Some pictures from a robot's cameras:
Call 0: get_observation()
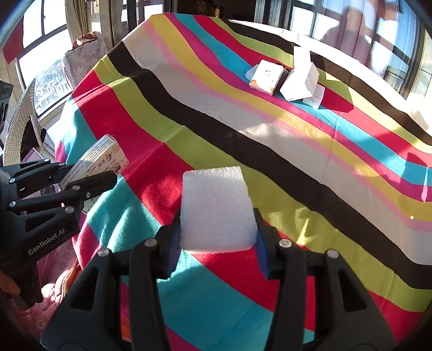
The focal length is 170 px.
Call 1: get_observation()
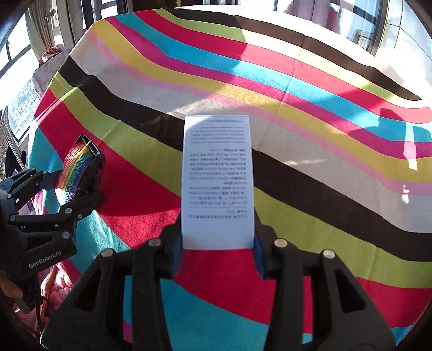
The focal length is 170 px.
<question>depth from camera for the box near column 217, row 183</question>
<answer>9.6 centimetres</answer>
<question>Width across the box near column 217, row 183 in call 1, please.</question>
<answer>4.2 centimetres</answer>
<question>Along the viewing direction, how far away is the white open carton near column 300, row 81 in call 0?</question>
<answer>25.6 centimetres</answer>
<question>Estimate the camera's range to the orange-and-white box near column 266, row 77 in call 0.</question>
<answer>29.5 centimetres</answer>
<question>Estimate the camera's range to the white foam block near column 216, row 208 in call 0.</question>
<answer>10.3 centimetres</answer>
